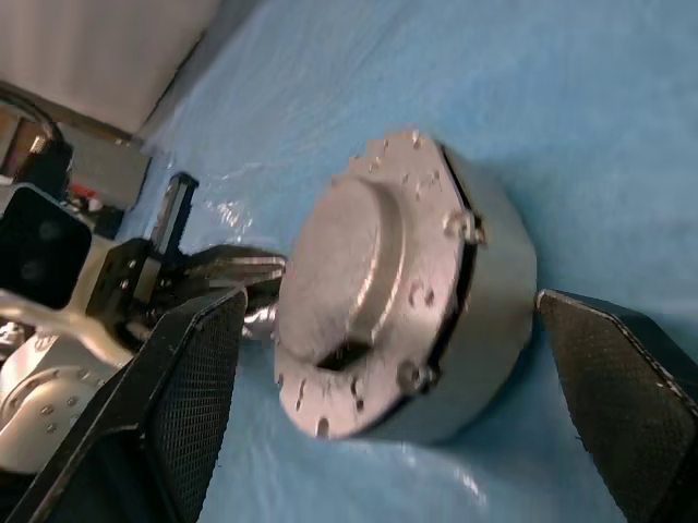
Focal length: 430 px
Let me know how far beyond the point at (480,283) the point at (230,251) sits along the viewing direction. Give it in centimeters.
Depth difference is 8.7 cm.
Report the depth value at the point at (224,64). Give it in centimeters.
53.1 cm from the camera.
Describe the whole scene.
A round, silver metal part with a raised cap and holes around its rim sits between two black gripper fingers, over a blue surface. Part of another robotic device, with black and silver pieces, reaches in from the left and meets the metal part. A pale panel and some cluttered items are in the upper left background.
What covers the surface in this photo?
The surface is covered with a blue sheet that looks shiny in places, like plastic.
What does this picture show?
It shows a gripper's two black fingers on either side of a round silver metal part, with another robotic device at the left.
